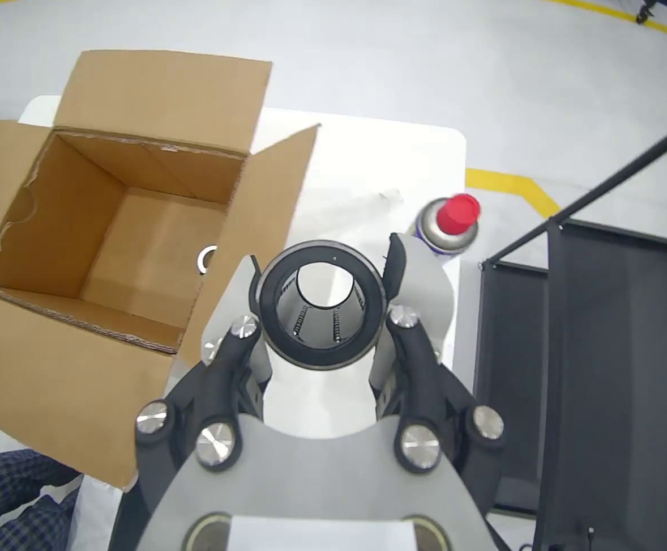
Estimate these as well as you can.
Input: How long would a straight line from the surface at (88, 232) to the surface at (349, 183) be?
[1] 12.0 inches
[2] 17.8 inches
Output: 2
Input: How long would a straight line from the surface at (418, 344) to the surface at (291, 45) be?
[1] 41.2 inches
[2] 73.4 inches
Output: 2
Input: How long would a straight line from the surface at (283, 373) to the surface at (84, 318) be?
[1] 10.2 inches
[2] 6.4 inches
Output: 1
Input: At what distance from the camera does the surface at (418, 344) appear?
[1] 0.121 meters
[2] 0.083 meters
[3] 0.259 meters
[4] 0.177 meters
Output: 2
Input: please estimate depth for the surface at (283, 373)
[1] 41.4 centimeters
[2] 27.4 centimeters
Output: 1
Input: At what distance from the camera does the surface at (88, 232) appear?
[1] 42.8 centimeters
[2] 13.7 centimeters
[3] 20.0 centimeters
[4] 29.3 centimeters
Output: 1
